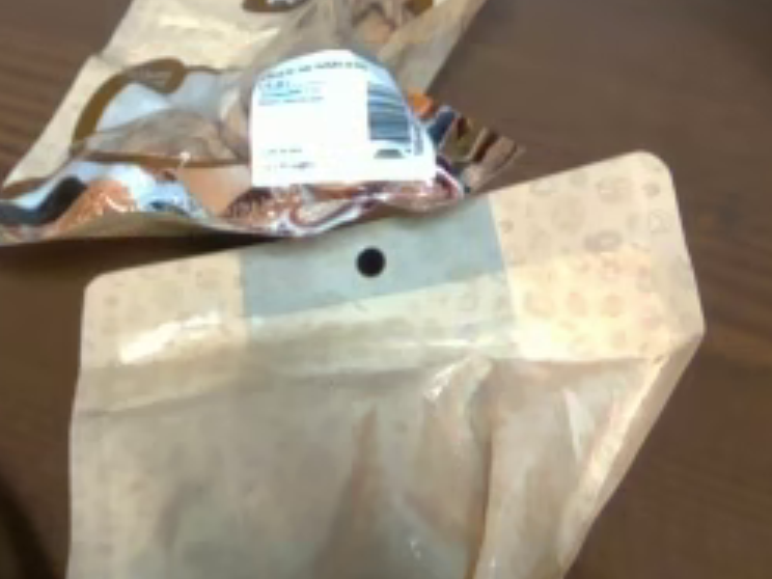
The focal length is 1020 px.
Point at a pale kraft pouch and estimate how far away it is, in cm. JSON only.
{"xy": [359, 434], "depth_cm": 20.8}
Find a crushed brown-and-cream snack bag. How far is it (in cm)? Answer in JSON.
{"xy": [247, 122], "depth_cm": 28.7}
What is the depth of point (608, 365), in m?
0.225
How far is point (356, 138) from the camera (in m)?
0.273
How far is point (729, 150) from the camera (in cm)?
36.2
